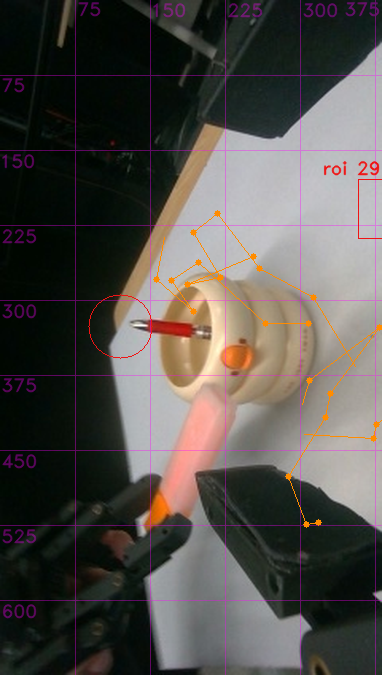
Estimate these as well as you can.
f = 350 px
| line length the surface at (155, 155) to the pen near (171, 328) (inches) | 77 |
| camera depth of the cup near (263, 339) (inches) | 10 |
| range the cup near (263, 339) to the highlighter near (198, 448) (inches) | 4 |
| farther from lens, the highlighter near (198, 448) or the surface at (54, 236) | surface at (54, 236) |
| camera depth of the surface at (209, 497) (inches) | 3 |
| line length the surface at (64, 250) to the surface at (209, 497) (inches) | 63 |
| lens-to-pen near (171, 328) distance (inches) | 11 |
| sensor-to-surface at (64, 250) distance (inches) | 60 |
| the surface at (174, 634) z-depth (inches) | 16 |
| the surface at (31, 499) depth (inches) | 35 |
